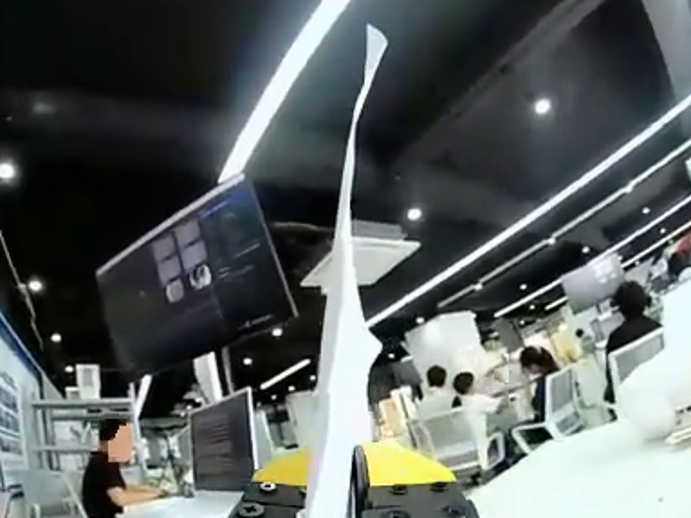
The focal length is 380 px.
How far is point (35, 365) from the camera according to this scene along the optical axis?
3624 millimetres

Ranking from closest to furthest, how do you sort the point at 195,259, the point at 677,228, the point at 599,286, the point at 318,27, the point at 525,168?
the point at 195,259, the point at 318,27, the point at 599,286, the point at 525,168, the point at 677,228

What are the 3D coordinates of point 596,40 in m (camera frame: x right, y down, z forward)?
(1.942, -1.735, 2.127)

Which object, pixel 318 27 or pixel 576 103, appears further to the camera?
pixel 576 103

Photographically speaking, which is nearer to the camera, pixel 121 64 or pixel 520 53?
pixel 121 64

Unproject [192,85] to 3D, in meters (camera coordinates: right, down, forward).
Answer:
(-0.935, -1.064, 2.020)

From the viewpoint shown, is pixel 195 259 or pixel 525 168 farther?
pixel 525 168

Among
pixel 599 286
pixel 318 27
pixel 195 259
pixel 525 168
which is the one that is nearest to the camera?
pixel 195 259

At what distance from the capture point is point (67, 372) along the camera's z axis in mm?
4498

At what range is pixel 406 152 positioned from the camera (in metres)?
2.948

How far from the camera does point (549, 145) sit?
10.310 feet

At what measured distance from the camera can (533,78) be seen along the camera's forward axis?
2.456m

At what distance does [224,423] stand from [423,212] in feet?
10.522

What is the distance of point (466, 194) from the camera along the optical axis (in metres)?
3.589

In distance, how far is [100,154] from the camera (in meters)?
2.180

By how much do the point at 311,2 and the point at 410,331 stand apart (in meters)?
4.645

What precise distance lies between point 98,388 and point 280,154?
3.515 m

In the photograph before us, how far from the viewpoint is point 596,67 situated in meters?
2.370

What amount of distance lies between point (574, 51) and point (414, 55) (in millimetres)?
1361

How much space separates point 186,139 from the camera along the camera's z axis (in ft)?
7.667

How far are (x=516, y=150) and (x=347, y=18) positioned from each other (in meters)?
2.064

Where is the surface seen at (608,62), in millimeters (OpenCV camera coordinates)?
(2206, -1692, 2320)

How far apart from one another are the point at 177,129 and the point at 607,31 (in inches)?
129.06
